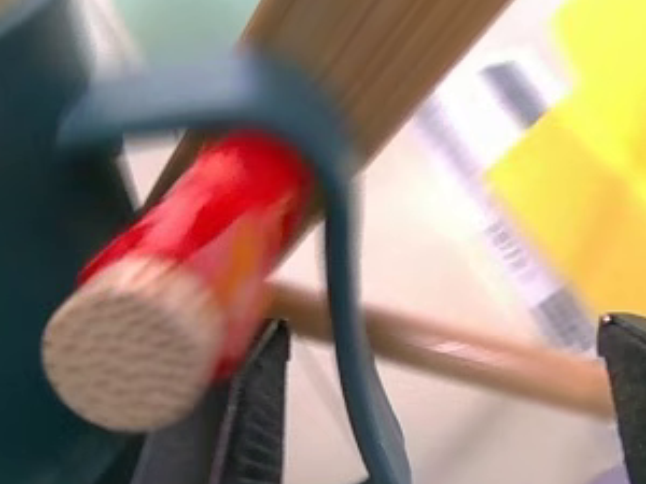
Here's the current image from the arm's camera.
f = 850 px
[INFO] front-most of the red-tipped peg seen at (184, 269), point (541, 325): red-tipped peg seen at (184, 269)
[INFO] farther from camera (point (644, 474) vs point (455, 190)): point (455, 190)
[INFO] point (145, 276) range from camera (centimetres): 6
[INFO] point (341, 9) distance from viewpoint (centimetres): 9
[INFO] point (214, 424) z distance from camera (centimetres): 7
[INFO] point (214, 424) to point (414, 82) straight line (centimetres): 5
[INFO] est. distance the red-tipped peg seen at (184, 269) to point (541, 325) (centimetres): 31
